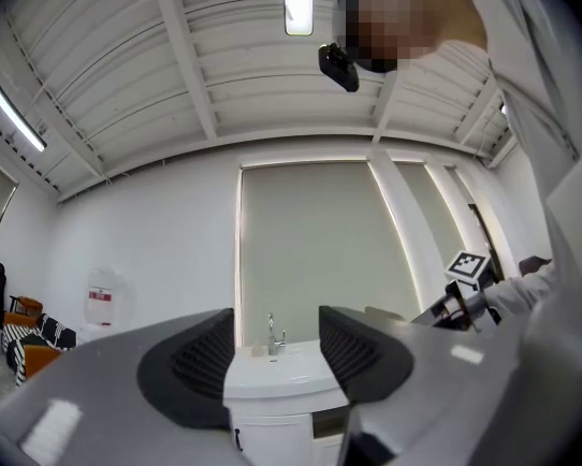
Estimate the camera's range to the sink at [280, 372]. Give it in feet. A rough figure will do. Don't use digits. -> two feet
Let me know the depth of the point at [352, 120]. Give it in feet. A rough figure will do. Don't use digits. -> five feet
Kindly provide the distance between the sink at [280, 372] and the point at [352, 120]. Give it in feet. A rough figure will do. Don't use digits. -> eight feet
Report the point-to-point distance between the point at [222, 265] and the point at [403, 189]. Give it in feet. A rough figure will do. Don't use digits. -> six feet
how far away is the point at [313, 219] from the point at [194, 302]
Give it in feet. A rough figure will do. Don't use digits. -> four feet
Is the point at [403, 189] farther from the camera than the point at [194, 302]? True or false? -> true
